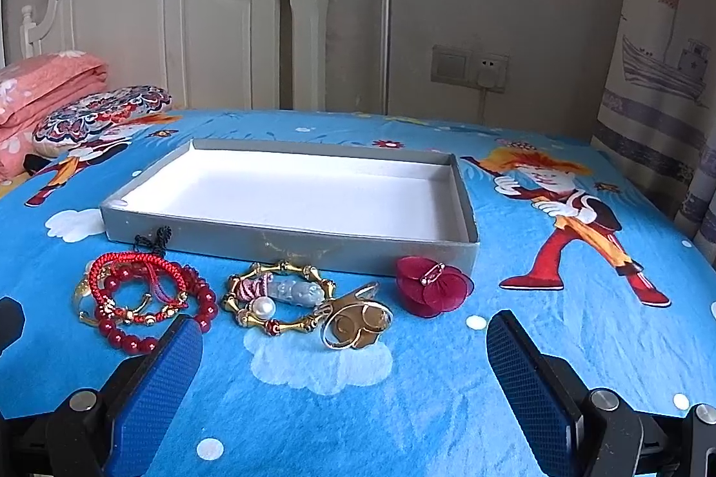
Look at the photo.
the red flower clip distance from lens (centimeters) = 23.2
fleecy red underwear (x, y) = not visible
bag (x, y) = not found
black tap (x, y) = can't see any black tap
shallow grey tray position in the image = [278, 240]
